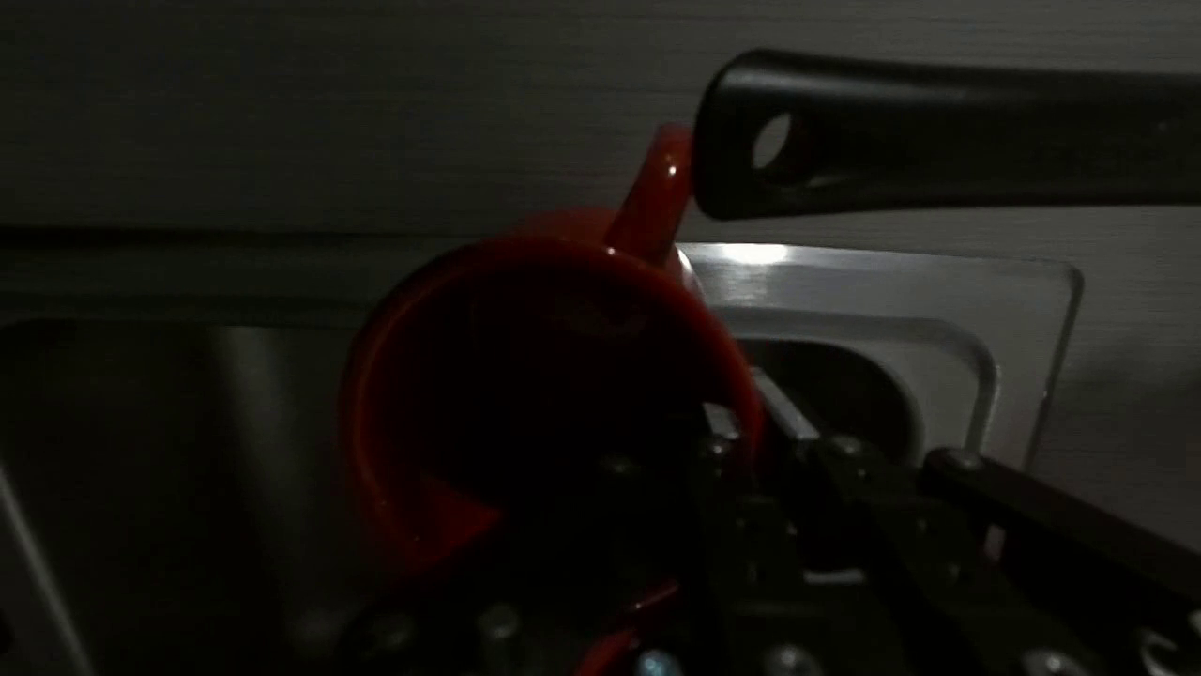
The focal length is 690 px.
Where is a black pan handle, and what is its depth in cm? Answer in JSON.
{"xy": [938, 136], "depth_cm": 12.4}
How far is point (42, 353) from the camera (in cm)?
27.2
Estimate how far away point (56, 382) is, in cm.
28.1
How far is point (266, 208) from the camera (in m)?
0.22
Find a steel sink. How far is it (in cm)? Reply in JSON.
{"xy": [892, 287], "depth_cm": 22.4}
